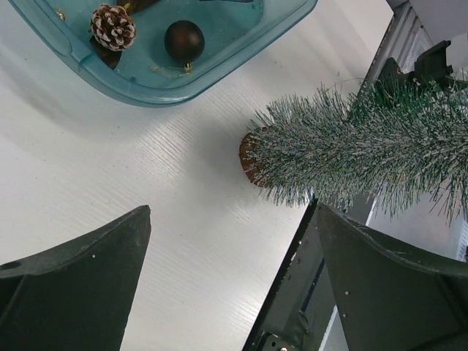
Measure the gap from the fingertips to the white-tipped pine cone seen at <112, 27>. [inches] I'd put it at 10.2 inches.
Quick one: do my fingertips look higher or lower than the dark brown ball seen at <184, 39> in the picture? The fingertips are lower in the picture.
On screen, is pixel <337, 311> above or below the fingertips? In the 2D image, pixel <337, 311> is below the fingertips.
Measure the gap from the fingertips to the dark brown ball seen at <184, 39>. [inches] I'd put it at 10.1 inches.
